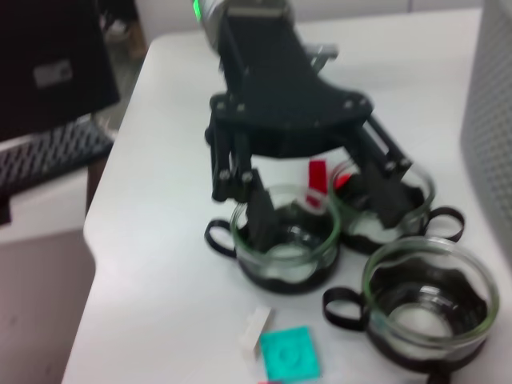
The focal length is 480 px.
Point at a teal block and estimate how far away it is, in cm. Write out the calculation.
Position in the image: (289, 354)
Endpoints: (264, 360), (314, 351)
Apparent size = √((314 − 264)² + (360 − 351)²) = 51 px
Real size ≈ 3.1 cm
Distance = focal length × real size / apparent size = 480 × 3.1 / 51 = 29.2 cm
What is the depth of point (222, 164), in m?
0.261
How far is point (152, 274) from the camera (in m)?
0.360
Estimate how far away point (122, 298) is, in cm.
34.6
